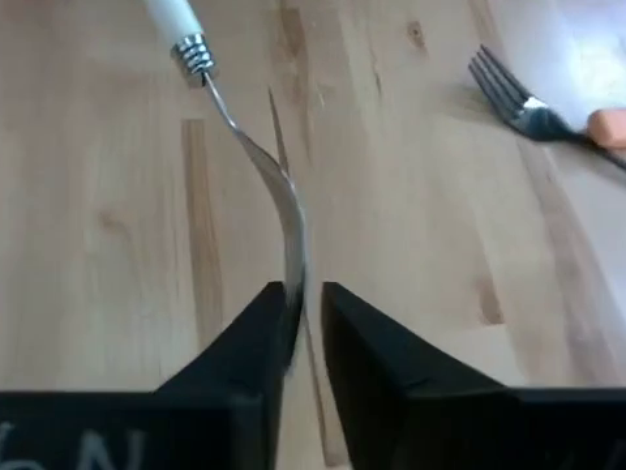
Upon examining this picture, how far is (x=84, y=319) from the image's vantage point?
161 millimetres

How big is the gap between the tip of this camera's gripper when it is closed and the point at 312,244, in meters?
0.08

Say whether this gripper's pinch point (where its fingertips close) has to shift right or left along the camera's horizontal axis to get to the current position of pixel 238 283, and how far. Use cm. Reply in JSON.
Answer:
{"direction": "left", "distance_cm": 3.1}

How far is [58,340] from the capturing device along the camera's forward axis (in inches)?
6.18

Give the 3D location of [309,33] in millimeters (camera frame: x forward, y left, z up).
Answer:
(224, 2, 106)

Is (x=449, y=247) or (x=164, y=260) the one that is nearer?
(x=164, y=260)

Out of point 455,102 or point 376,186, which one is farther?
point 455,102

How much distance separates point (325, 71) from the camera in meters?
0.22

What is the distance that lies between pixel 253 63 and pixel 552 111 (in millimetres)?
155

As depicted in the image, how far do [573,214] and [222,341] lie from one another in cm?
20.2

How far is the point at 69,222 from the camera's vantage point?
0.17 m

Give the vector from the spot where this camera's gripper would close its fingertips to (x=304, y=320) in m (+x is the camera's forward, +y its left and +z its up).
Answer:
(0.068, 0.004, -0.017)

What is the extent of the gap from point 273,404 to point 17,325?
0.14 m

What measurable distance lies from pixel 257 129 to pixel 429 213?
0.292ft

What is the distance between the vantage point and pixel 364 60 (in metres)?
0.22

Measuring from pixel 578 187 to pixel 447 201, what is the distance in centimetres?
6.9

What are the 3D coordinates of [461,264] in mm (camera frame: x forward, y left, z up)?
(197, -66, -13)

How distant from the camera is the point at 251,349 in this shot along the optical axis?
0.07 metres

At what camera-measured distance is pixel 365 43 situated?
0.747 feet

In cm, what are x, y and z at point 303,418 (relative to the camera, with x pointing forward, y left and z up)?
(16.5, 0.4, -7.1)

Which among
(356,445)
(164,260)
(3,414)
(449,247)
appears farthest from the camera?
(449,247)

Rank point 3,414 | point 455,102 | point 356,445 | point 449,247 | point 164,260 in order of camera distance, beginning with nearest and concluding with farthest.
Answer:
point 3,414 → point 356,445 → point 164,260 → point 449,247 → point 455,102

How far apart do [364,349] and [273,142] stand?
142 millimetres

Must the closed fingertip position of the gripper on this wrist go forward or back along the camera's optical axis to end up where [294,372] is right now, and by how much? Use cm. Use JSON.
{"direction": "forward", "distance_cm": 6.1}

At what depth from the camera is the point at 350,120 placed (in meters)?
0.21

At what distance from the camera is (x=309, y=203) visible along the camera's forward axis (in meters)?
0.19

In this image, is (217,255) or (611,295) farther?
(611,295)
